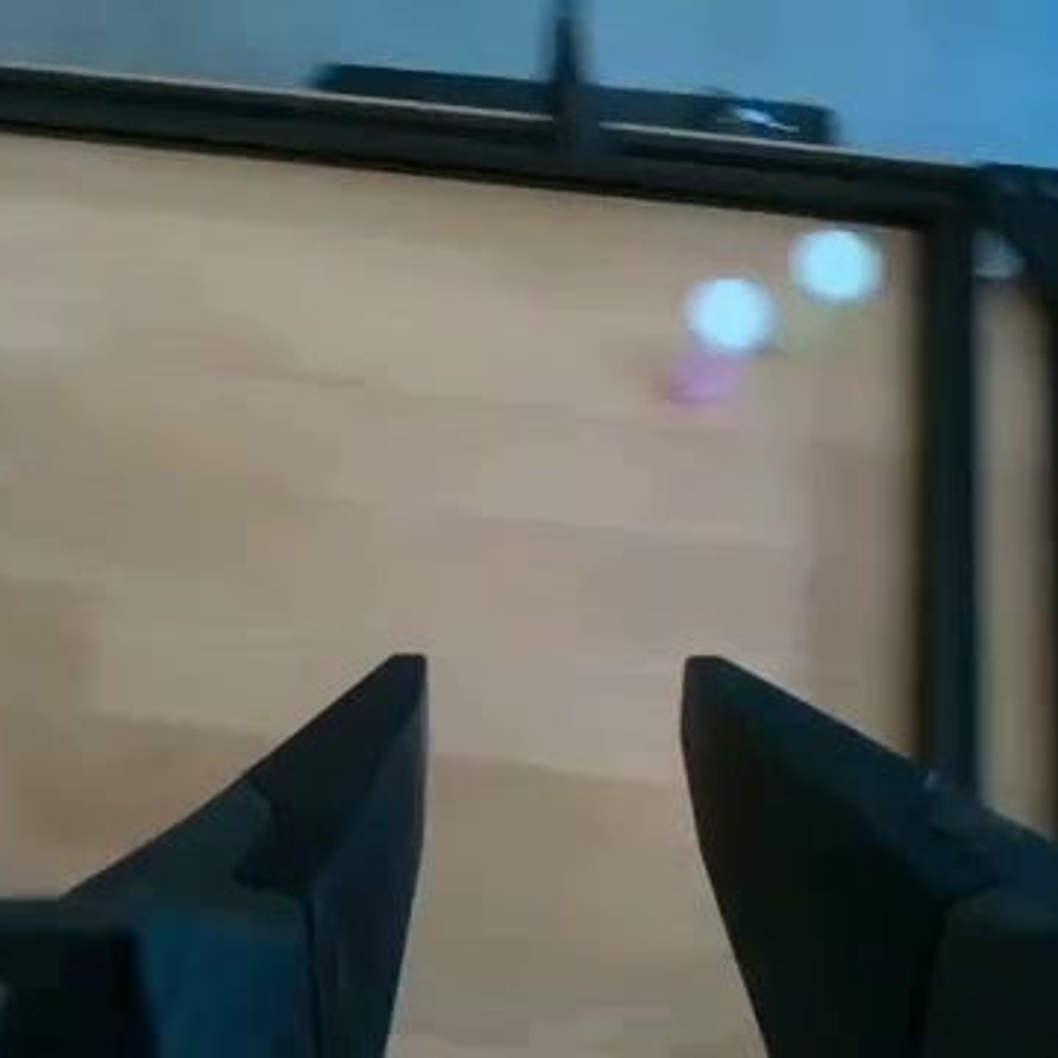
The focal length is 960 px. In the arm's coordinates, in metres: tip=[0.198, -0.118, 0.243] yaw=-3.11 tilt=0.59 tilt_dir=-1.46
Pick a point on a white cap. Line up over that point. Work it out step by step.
White cap: at (727, 307)
Going straight down, the gripper lands at: (539, 727)
Gap right in the image ≈ 0.068 m
Gap up in the image ≈ 0.144 m
Image right, in the arm's axes = (cos(yaw), sin(yaw)) = (cos(-3.11), sin(-3.11)) = (-1.000, -0.032)
Image up, in the arm's axes = (-sin(yaw), cos(yaw)) = (0.032, -1.000)
Move = gap right × image right + gap up × image up = 0.068 × (-1.000, -0.032) + 0.144 × (0.032, -1.000) = (-0.063, -0.146) m
Goal = tip + move = (0.198, -0.118) + (-0.063, -0.146) = (0.135, -0.264) m
Distance to move = √((-0.063)² + (-0.146)²) = 0.159 m
Lined up to begin with (within 0.02 m)? 0.159 ≥ 0.02, so no
